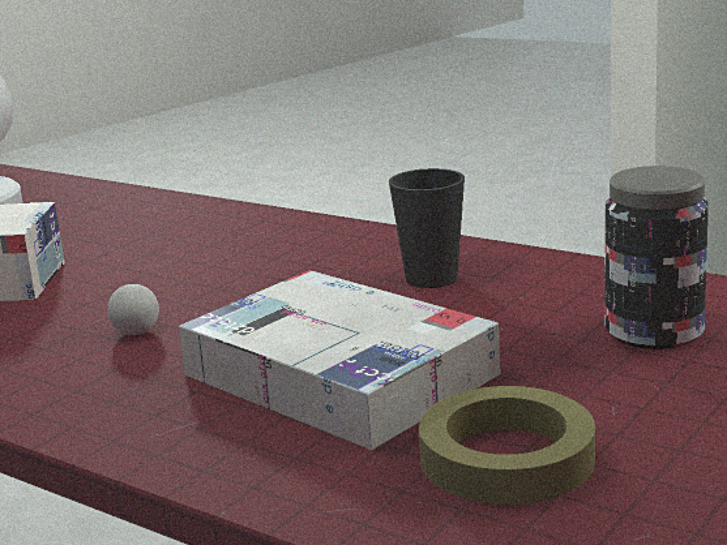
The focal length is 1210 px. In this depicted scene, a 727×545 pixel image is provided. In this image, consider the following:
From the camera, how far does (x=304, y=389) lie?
833mm

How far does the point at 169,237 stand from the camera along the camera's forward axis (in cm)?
124.7

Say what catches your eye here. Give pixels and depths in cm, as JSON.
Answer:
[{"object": "cup", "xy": [428, 224], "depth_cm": 104.0}]

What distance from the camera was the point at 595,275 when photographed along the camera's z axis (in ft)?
3.510

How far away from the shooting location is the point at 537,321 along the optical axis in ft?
3.233

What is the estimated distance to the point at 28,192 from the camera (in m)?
1.445

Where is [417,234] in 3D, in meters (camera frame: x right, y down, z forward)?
(0.046, -0.033, 1.046)

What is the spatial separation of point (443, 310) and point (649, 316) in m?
0.152

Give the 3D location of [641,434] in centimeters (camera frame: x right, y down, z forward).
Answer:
(18.2, 10.6, 80.2)

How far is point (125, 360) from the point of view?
966mm

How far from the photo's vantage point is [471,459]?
2.421 feet

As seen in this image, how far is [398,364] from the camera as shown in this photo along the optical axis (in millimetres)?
827
